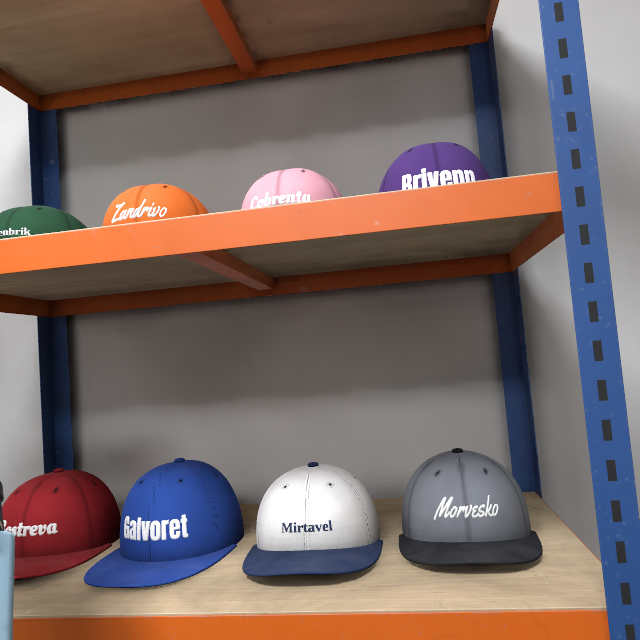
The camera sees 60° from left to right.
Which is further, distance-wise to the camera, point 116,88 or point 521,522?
point 116,88

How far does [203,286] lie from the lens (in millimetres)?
1070

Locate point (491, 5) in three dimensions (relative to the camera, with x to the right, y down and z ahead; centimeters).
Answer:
(29.3, -53.7, 95.3)

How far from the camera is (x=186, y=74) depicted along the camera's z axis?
3.610 feet

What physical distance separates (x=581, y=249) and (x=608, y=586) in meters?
0.321

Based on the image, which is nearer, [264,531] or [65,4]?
[264,531]

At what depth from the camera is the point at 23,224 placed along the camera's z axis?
0.804 meters

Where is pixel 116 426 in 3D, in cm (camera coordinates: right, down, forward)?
(-40.0, 20.9, 109.7)

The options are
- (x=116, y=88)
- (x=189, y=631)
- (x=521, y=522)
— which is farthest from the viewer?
(x=116, y=88)

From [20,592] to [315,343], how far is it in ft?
1.927

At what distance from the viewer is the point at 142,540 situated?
0.743 m

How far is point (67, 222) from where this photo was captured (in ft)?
2.778

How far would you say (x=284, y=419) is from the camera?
104.8 centimetres

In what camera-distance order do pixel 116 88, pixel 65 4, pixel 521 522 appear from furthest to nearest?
1. pixel 116 88
2. pixel 65 4
3. pixel 521 522

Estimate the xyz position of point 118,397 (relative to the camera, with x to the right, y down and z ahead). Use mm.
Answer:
(-397, 153, 1100)

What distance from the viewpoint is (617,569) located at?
52.5 cm

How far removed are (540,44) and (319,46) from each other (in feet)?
1.326

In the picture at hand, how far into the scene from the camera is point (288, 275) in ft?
3.409

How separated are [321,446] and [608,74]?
84.7 centimetres

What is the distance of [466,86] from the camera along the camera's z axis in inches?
40.68

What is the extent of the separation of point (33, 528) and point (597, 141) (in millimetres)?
1103

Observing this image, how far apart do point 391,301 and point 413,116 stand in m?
0.350

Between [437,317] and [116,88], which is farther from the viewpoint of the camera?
[116,88]
